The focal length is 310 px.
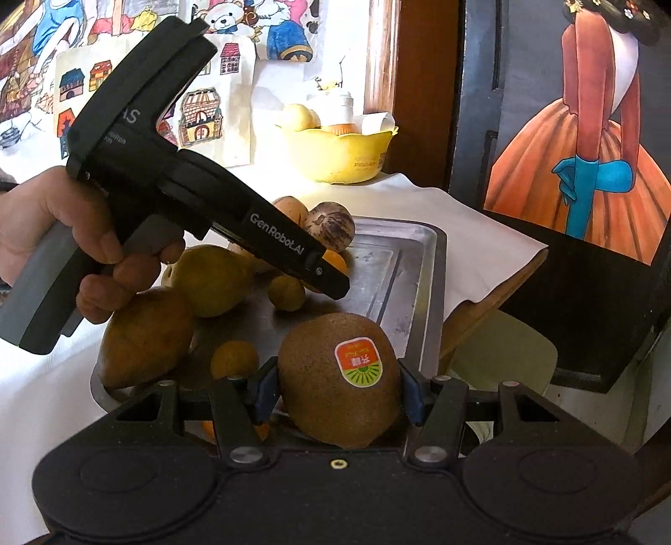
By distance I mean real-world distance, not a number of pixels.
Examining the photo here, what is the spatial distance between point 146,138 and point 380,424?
0.14 metres

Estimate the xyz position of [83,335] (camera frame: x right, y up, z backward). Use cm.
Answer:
(-21.1, -3.8, -19.3)

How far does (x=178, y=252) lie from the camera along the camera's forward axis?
0.515ft

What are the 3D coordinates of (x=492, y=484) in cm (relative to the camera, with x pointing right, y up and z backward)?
(2.8, -3.6, -4.4)

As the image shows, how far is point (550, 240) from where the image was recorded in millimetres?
696

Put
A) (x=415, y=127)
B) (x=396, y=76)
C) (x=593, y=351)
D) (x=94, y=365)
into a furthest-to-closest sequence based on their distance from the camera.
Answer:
(x=593, y=351), (x=415, y=127), (x=396, y=76), (x=94, y=365)

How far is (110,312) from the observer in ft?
0.45

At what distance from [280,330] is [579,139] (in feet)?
2.64

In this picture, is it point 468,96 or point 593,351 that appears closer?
point 468,96

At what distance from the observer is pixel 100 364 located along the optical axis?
0.463 ft

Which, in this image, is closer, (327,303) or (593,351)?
(327,303)

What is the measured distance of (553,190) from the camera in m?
0.63

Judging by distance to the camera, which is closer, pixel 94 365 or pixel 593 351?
pixel 94 365

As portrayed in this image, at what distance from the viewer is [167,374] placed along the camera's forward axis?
0.17 metres

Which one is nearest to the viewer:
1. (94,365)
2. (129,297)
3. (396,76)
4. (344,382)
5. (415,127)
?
(344,382)

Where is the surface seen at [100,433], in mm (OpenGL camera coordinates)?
(-54, -33, -50)

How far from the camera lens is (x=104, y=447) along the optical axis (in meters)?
0.05

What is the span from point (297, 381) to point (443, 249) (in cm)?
20.8

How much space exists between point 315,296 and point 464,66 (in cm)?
68.7

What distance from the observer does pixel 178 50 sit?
3.49 inches

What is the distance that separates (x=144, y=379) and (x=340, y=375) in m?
0.12

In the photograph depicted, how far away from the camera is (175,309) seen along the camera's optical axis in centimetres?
16.5

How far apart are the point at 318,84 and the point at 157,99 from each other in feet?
1.73
